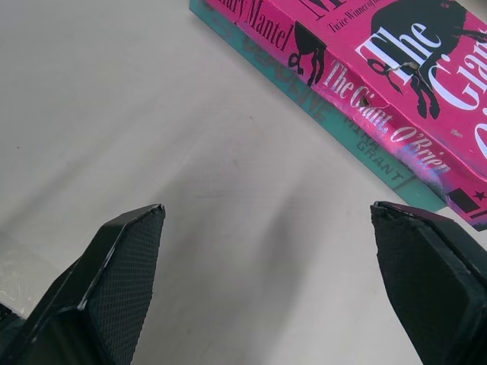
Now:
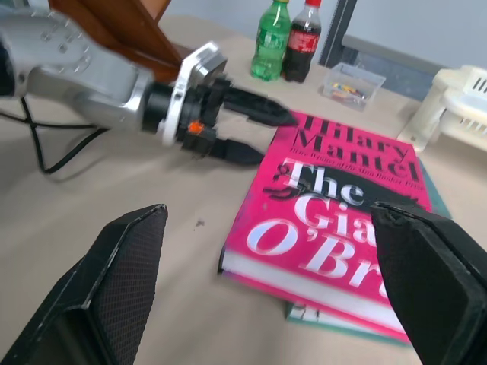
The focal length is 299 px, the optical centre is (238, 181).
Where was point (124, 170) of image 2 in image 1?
out of view
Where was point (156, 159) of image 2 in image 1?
out of view
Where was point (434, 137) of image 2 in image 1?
out of view
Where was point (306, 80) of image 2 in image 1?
out of view
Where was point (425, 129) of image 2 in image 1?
out of view
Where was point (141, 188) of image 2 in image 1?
out of view
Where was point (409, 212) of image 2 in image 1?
on the gripper
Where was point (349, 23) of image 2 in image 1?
out of view
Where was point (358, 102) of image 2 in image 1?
out of view
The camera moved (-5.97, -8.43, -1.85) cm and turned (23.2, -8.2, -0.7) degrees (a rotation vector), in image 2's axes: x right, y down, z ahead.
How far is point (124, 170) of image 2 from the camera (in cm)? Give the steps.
Same point in image 1: out of view, so can't triangulate
Depth by eye ≈ 33.4 cm
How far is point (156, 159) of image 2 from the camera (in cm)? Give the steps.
Same point in image 1: out of view, so can't triangulate
Depth by eye ≈ 35.8 cm
